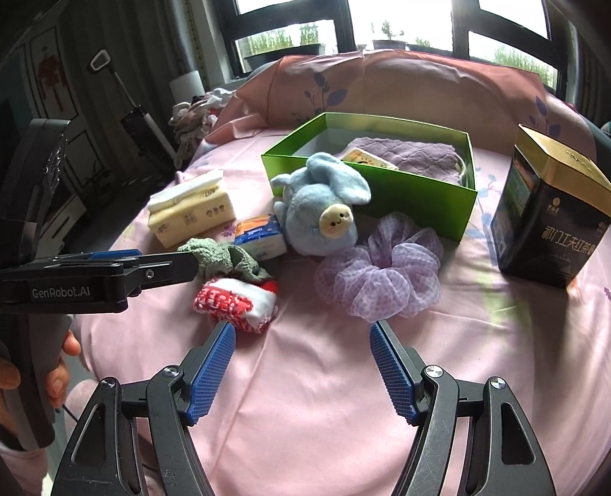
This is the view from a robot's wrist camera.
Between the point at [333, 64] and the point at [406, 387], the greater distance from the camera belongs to the point at [333, 64].
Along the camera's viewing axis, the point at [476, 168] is 34.5 cm out.
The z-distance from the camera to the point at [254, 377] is 16.9 cm.
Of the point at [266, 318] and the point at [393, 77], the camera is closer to the point at [266, 318].
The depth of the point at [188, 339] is 20.3 cm.
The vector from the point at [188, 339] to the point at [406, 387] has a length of 20.6 cm.
